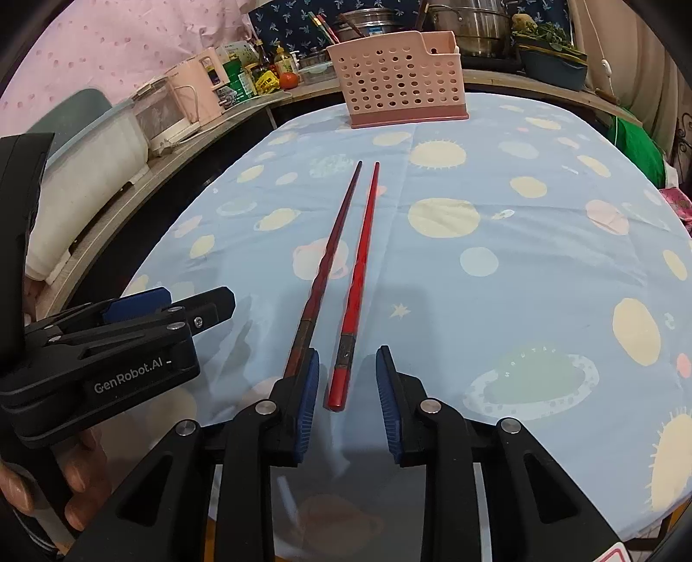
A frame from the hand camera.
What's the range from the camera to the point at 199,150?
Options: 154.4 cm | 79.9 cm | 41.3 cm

41.3 cm

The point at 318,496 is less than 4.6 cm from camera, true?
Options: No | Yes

No

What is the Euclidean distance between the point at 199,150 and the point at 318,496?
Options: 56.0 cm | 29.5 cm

56.0 cm

